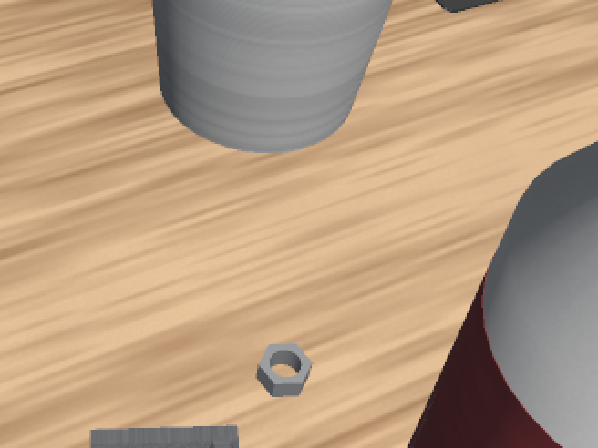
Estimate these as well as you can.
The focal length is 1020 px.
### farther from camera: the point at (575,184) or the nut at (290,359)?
the nut at (290,359)

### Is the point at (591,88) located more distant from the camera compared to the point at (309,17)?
yes

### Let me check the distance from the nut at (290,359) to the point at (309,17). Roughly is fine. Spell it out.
seventy-two millimetres

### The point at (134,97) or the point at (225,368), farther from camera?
the point at (134,97)

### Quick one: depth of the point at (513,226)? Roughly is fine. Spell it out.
one hundred thirty-two millimetres

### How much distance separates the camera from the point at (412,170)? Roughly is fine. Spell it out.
two hundred fifty-four millimetres

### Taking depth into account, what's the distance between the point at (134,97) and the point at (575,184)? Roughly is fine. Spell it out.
one hundred fifty-four millimetres

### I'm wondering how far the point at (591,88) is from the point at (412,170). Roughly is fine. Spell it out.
sixty-four millimetres

